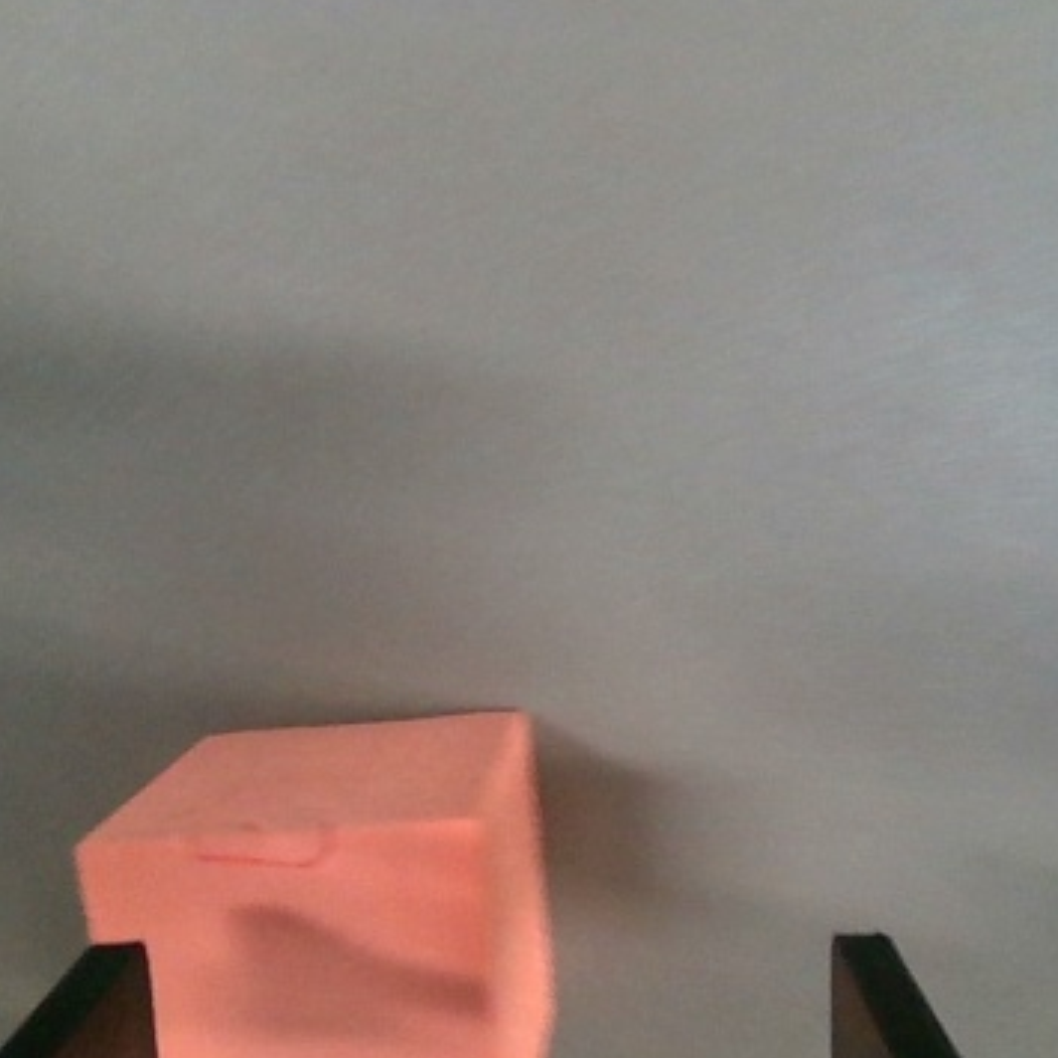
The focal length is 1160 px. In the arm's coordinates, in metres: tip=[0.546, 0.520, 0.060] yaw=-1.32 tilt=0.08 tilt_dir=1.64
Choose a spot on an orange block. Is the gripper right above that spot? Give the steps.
Orange block: at (326, 967)
Spot straight below the gripper: (494, 957)
Error right in the picture ~ -0.023 m
Error up in the picture ~ 0.001 m
Picture right, in the arm's axes = (cos(yaw), sin(yaw)) = (cos(-1.32), sin(-1.32)) = (0.248, -0.969)
Picture up, in the arm's axes = (-sin(yaw), cos(yaw)) = (0.969, 0.248)
Move = error right * picture right + error up * picture up = -0.023 * (0.248, -0.969) + 0.001 * (0.969, 0.248) = (-0.005, 0.023) m
Target = tip + move = (0.546, 0.520) + (-0.005, 0.023) = (0.541, 0.543) m
Distance to move = sqrt((-0.005)**2 + 0.023**2) = 0.024 m
Lined up (within 0.02 m)? 0.024 >= 0.02, so no
